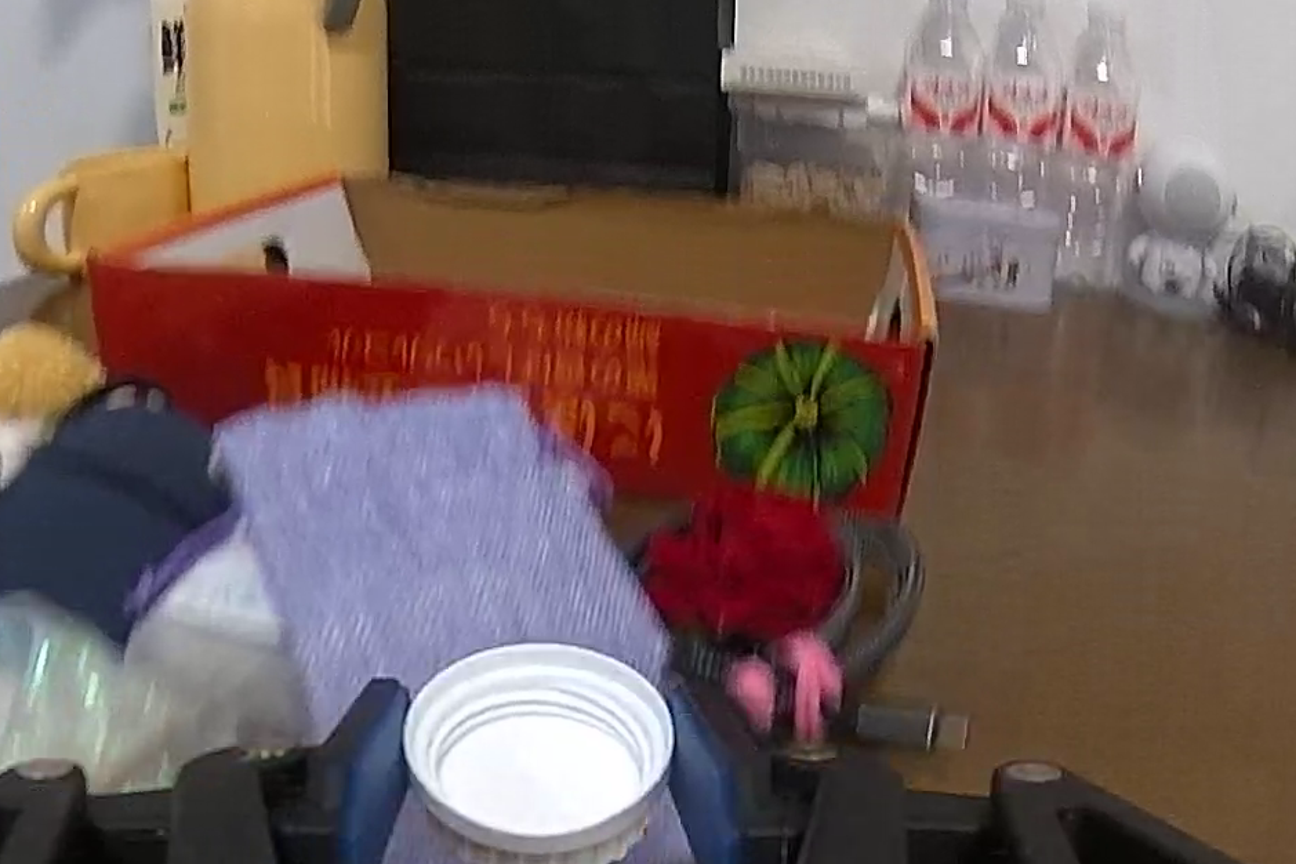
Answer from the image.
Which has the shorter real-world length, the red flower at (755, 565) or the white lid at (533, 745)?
the white lid
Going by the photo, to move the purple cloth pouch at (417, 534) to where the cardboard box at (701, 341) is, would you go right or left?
right
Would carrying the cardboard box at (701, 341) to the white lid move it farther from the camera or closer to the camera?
closer
